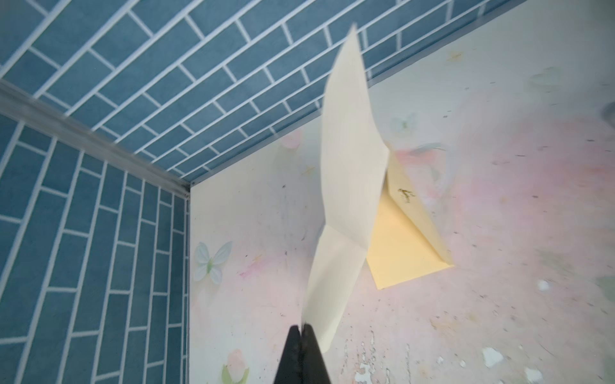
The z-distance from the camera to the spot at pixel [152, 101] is 17 inches.
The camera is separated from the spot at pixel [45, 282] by 13 inches.
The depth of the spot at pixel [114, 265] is 17 inches.
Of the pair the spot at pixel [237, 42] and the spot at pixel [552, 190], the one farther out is the spot at pixel [237, 42].
